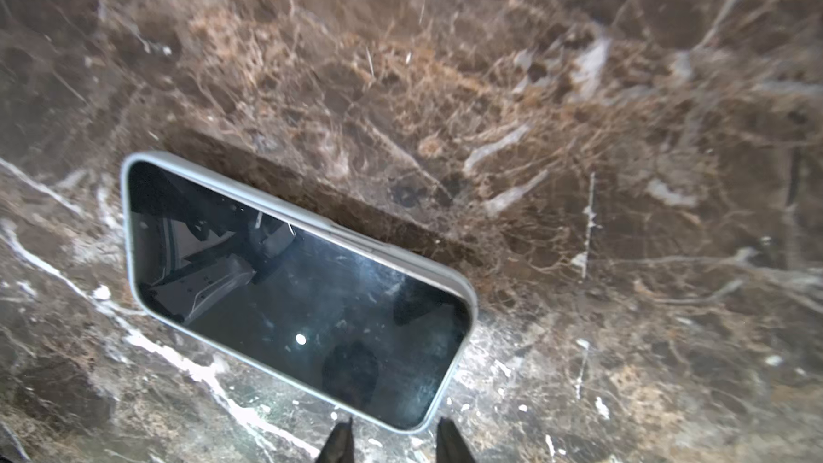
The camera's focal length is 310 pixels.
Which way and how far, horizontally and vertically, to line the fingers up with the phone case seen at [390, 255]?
left by 0.0 centimetres and up by 3.8 centimetres
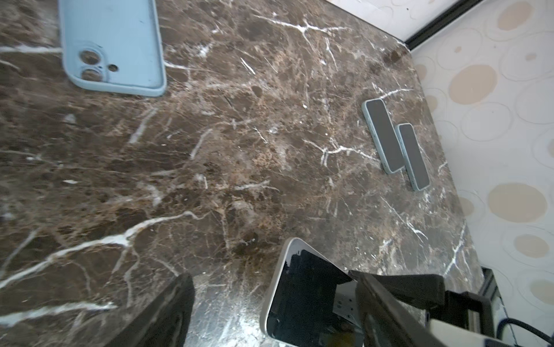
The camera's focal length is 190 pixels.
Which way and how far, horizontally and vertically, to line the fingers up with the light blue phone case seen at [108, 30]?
left by 15.8 centimetres and up by 11.9 centimetres
